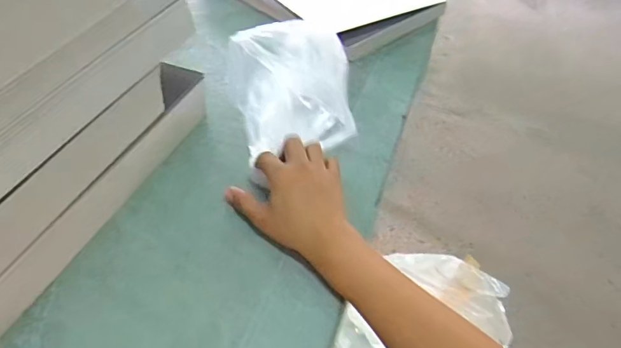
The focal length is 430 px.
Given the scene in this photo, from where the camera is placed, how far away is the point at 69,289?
36.2 centimetres

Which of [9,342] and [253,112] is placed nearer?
[9,342]

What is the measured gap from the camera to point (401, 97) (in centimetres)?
59.3

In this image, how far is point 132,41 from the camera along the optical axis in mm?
364

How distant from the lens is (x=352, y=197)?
464 mm

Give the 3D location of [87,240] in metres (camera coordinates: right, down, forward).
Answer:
(-0.203, 0.061, 0.393)

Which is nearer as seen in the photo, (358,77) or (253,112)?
(253,112)

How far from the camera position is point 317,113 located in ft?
1.636

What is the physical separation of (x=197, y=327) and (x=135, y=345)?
0.047 metres

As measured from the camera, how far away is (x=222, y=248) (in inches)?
15.74

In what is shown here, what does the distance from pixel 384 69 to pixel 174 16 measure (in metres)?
0.340

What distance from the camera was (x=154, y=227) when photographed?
411mm

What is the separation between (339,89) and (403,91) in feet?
0.466

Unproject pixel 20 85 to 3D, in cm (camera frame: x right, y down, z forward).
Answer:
(-18.6, -5.7, 27.7)

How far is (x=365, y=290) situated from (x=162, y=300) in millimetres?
169

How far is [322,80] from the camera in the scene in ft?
1.621

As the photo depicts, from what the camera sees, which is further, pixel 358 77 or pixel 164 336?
pixel 358 77

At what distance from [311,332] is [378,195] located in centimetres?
16.8

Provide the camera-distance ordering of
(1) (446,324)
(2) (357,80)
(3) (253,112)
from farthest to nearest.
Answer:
(2) (357,80) → (3) (253,112) → (1) (446,324)

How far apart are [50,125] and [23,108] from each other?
0.024 metres

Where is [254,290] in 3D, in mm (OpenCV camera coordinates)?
(-49, 101, 372)

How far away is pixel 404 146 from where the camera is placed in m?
1.846

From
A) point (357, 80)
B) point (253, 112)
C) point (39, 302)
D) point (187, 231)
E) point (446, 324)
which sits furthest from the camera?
point (357, 80)
